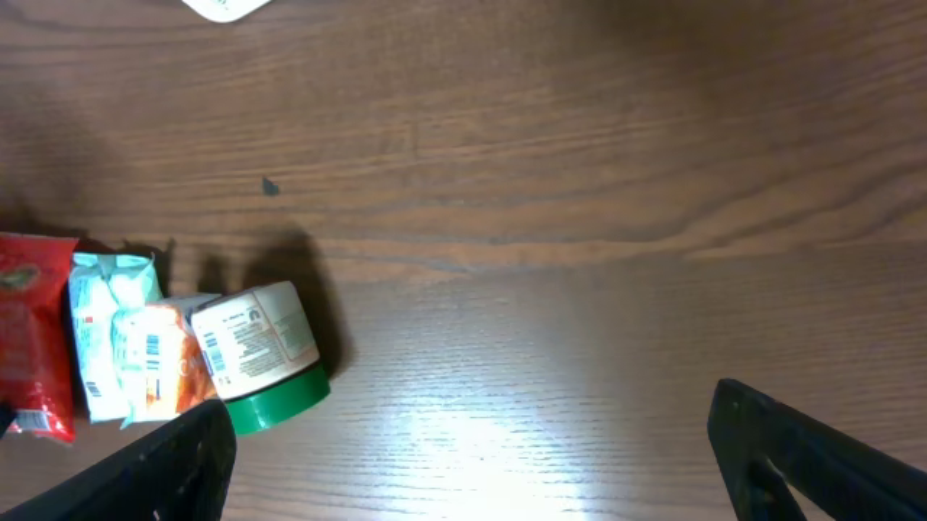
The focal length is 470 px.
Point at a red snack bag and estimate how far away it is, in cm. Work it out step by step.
Location: (34, 255)
Endpoints: (35, 432), (38, 237)
Span in pixels = √((38 − 35)² + (432 − 237)²) = 195 px
Physical span ≈ 14.9 cm
Distance = focal length × physical span ÷ span in pixels = 470 × 14.9 ÷ 195 = 35.9 cm
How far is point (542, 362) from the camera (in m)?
0.317
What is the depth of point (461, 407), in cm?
32.8
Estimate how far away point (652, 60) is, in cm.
29.5
